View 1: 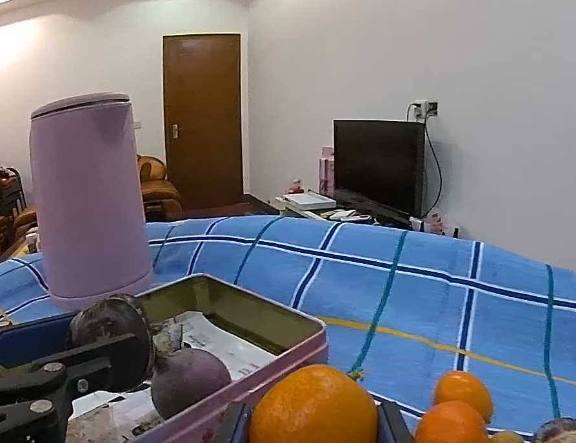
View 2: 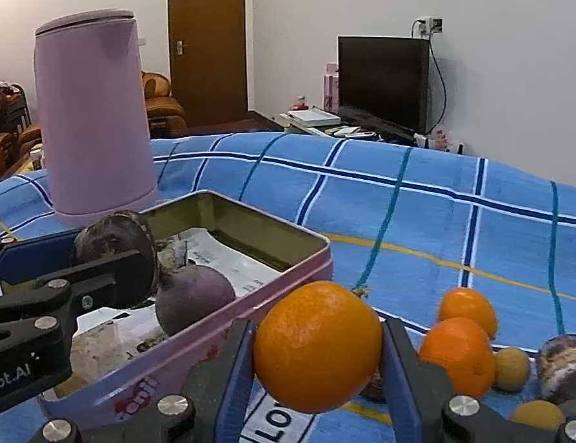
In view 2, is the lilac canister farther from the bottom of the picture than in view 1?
yes
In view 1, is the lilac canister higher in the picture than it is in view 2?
no
